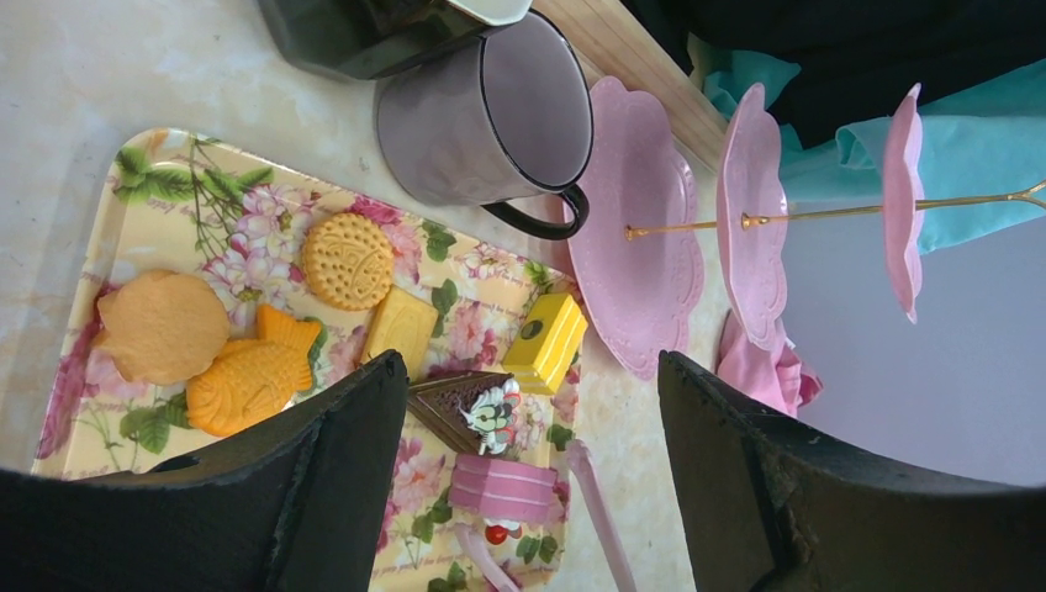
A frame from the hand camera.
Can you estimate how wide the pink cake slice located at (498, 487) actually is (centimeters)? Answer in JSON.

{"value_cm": 3.2}

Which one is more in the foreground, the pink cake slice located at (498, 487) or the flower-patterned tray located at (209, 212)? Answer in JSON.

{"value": "flower-patterned tray"}

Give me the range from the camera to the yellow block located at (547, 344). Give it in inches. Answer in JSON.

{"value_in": 13.6}

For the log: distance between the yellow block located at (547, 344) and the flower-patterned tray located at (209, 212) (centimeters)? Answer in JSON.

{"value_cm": 20.2}

